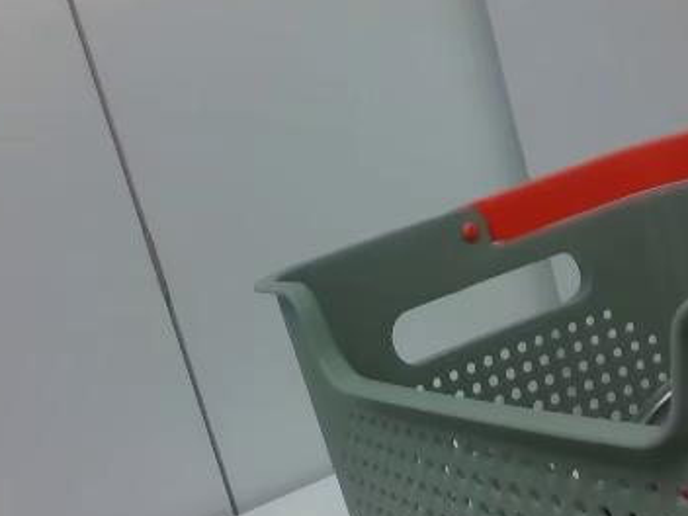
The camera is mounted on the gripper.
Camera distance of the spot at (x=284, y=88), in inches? 34.1
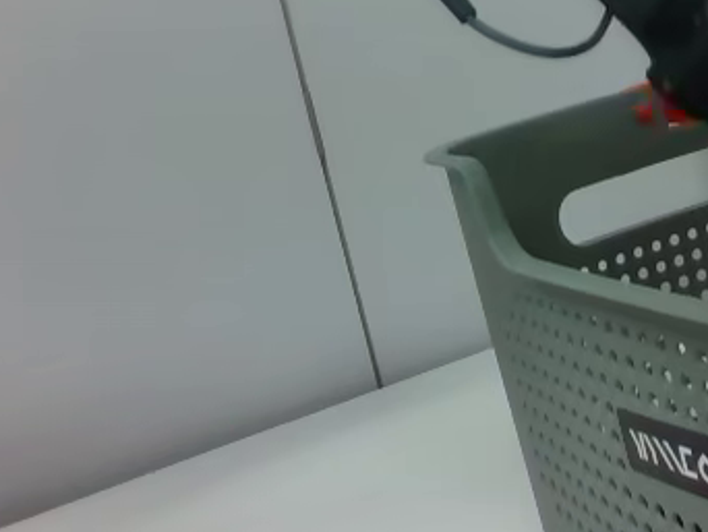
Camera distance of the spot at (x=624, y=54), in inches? 35.8
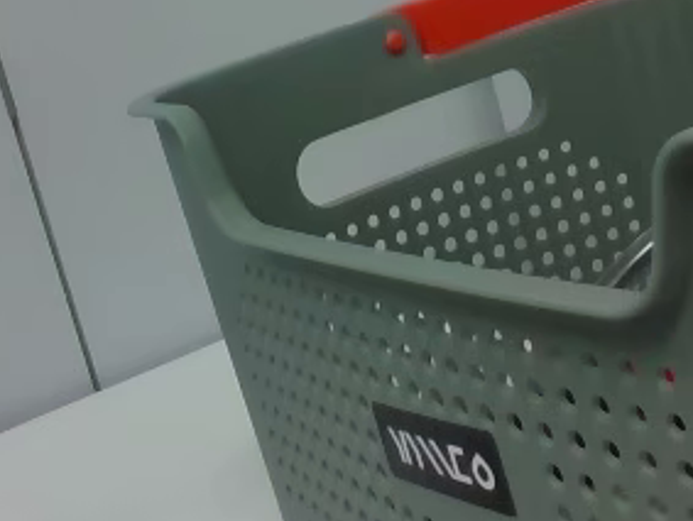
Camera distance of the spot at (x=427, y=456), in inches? 15.8
